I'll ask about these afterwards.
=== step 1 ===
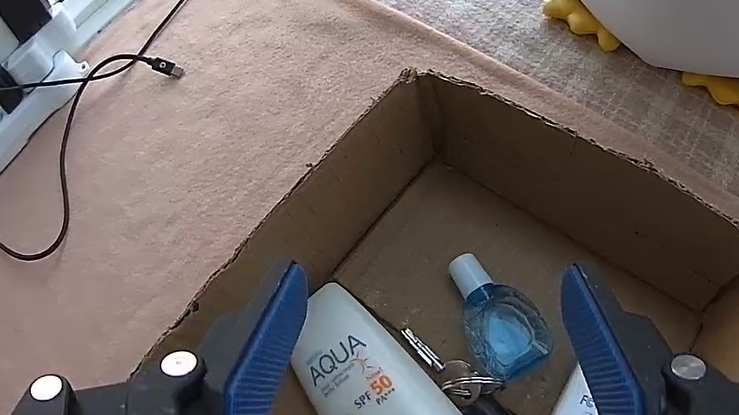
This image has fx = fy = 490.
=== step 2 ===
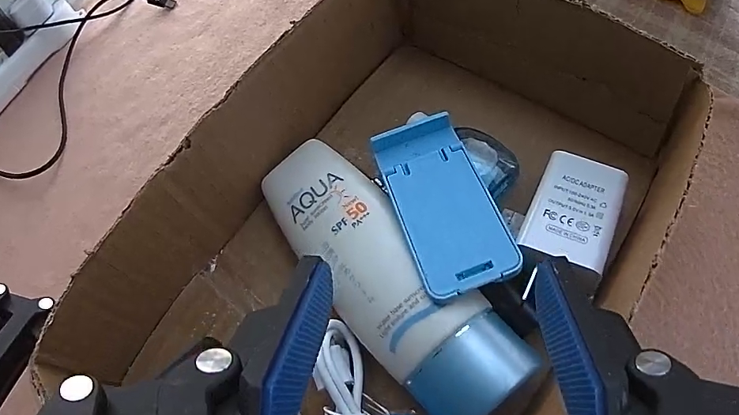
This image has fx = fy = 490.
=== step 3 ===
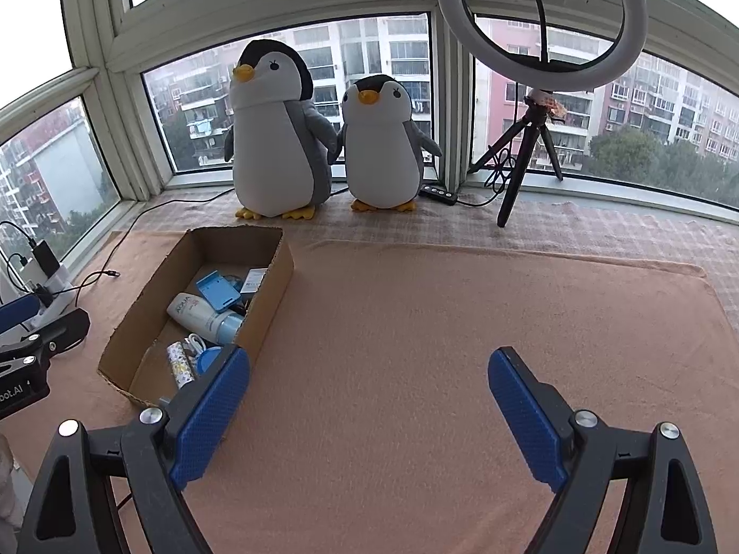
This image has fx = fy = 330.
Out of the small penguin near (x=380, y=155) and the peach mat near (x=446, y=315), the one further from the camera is the small penguin.
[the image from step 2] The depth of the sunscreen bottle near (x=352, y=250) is 17.9 cm.
